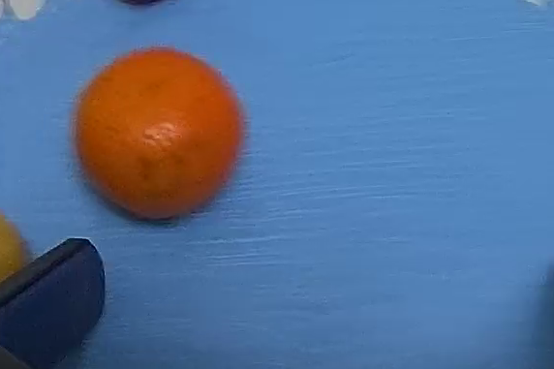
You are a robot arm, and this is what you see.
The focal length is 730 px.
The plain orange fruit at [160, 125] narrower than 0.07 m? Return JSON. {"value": true}
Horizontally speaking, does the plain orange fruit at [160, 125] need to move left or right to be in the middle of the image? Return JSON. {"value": "right"}
